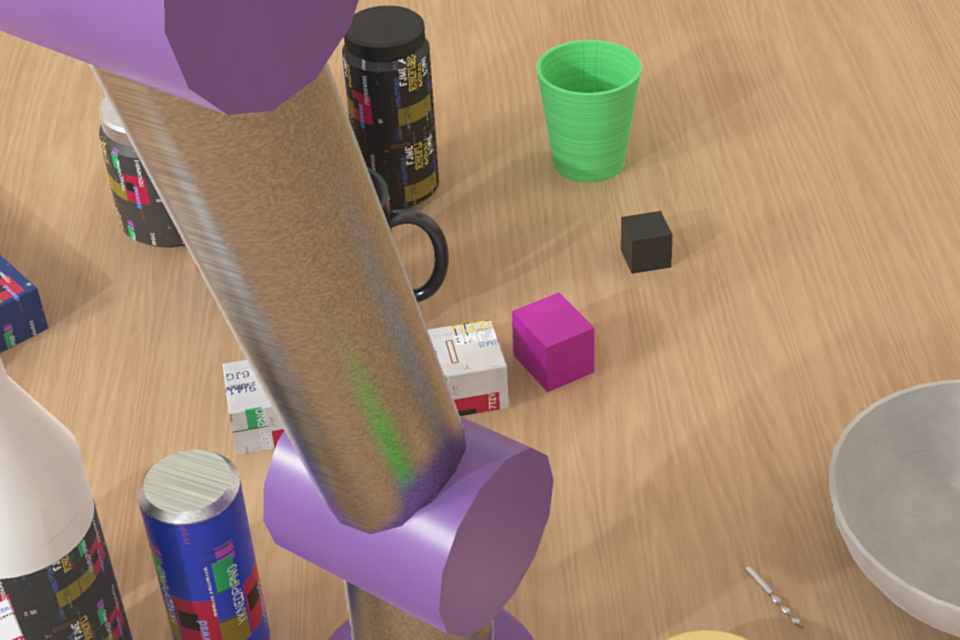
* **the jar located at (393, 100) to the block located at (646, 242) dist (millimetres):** 209
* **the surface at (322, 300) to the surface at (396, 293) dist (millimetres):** 43
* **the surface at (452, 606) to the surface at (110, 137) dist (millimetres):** 564
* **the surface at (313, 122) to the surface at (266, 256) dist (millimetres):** 56
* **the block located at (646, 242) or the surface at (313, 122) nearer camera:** surface at (313, 122)
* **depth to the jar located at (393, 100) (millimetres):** 1174
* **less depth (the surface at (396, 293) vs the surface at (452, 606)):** surface at (396, 293)
